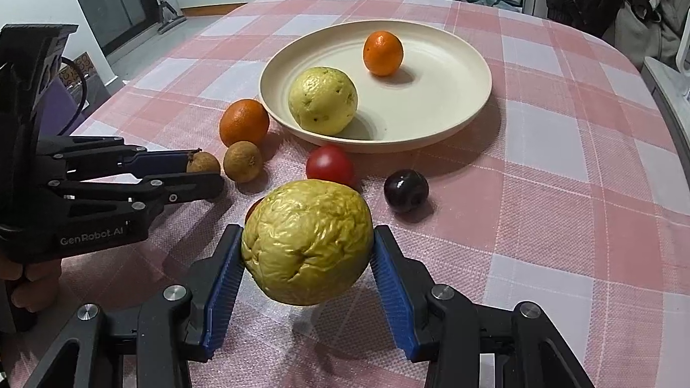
Operator: If the camera fired its flash, would the wrinkled yellow fruit at pixel 305,249 catch more of that light than the small orange at pixel 383,52?
[A] yes
[B] no
Robot: A
Operator: In top-left-origin pixel coordinates, would checking whether the y of the small orange at pixel 383,52 exceeds the y of the wrinkled yellow fruit at pixel 305,249 return true?
[A] no
[B] yes
Robot: A
